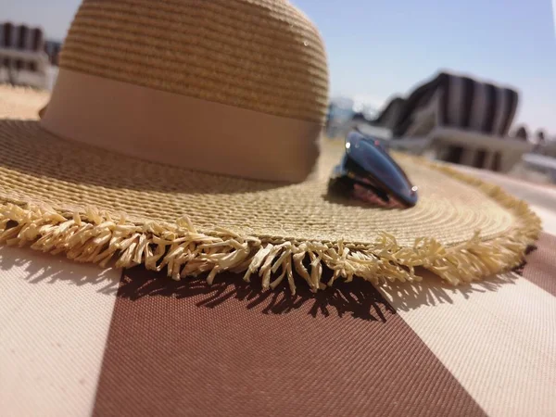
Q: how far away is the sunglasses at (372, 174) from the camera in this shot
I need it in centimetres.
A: approximately 46.1 centimetres
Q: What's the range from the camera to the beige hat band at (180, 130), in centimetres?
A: approximately 42.7 centimetres
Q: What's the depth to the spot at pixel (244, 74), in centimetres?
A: approximately 42.9 centimetres
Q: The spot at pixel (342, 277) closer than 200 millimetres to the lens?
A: no
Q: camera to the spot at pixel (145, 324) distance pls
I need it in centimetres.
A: approximately 28.8 centimetres
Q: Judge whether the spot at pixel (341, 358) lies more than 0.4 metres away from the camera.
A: no
